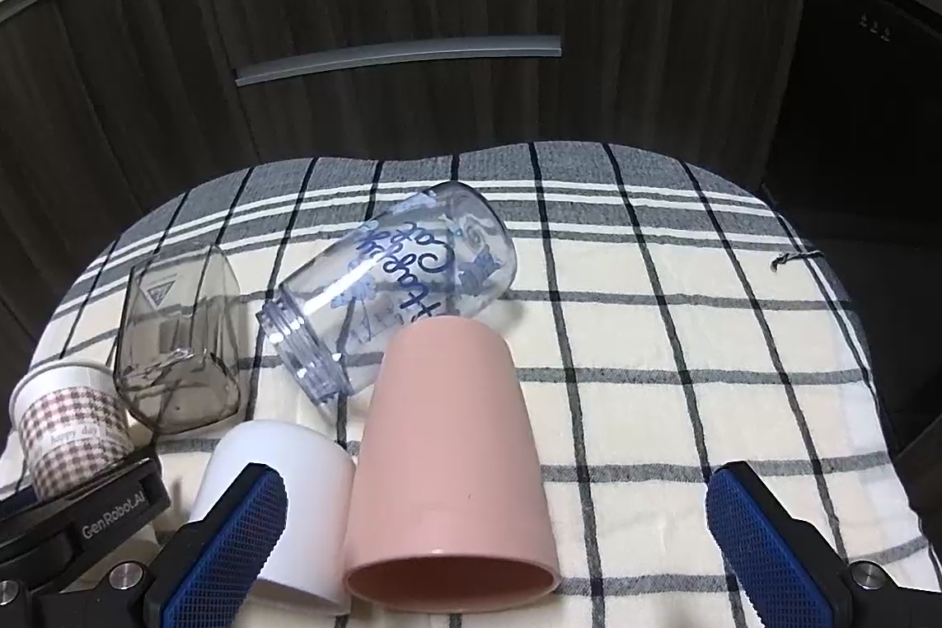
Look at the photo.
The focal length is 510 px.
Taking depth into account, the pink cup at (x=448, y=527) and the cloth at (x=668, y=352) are 16.9 cm apart.
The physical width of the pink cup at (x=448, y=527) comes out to 6.2 cm.
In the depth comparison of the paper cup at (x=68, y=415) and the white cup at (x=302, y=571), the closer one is the white cup.
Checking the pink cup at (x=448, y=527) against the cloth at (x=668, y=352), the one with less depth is the pink cup.
